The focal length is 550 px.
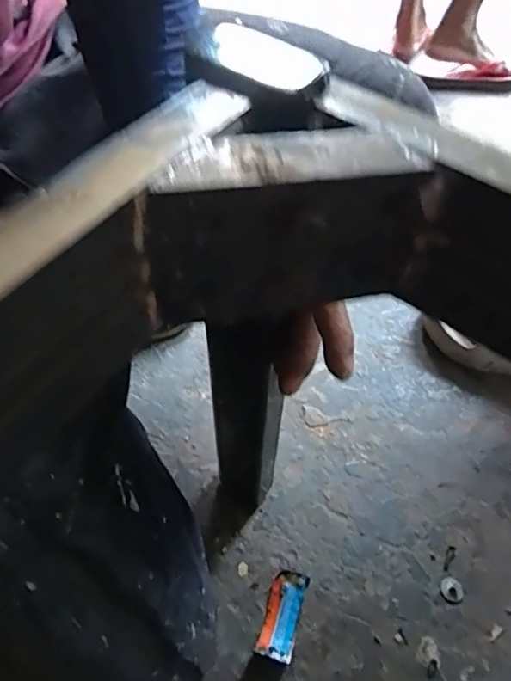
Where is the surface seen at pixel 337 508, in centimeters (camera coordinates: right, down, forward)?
(8.2, 16.7, 54.4)

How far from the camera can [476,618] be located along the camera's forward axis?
0.49m

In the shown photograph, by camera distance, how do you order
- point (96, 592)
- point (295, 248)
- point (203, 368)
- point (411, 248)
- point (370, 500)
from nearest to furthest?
point (295, 248)
point (411, 248)
point (96, 592)
point (370, 500)
point (203, 368)

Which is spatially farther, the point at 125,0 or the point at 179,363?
the point at 179,363

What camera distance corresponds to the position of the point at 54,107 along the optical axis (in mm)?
351

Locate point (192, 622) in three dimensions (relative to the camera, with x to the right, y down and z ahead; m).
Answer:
(-0.034, 0.151, 0.294)

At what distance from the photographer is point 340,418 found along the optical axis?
60.7 cm

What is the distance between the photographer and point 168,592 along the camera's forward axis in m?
0.29

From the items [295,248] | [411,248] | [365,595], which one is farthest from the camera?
[365,595]

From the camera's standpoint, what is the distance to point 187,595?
30.0 centimetres

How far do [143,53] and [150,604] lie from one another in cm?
30.5

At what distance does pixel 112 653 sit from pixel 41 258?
205mm

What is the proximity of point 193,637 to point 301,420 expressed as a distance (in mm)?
332

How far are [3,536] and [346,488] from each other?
0.37 metres

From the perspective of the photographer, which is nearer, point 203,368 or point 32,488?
point 32,488

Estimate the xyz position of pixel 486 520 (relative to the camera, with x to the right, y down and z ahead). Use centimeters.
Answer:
(22.9, 17.9, 54.3)

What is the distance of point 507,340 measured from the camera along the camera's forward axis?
0.21 m

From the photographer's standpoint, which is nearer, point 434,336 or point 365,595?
point 365,595

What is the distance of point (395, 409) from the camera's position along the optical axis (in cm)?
62.2

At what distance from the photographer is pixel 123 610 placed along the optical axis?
26.9cm

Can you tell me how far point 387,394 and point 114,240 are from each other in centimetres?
51.6

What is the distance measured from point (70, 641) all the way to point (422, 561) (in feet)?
1.19

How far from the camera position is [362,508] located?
21.52 inches
